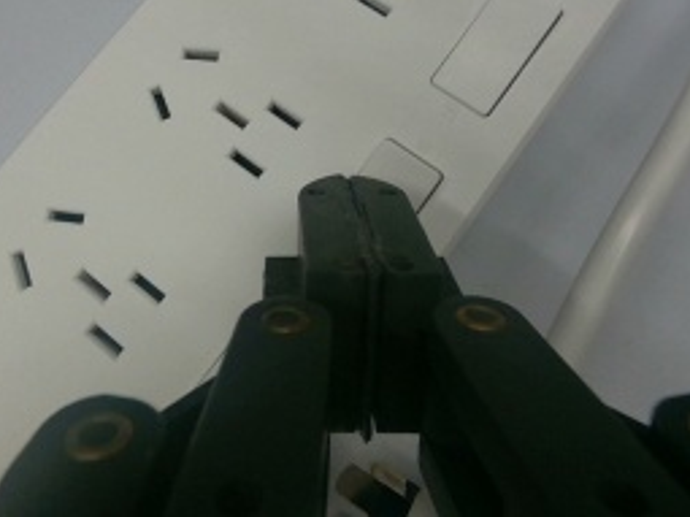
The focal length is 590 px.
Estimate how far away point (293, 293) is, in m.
0.09
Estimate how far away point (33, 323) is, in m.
0.11
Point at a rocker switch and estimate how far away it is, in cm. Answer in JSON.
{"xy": [407, 174], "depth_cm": 11.4}
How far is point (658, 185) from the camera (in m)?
0.11
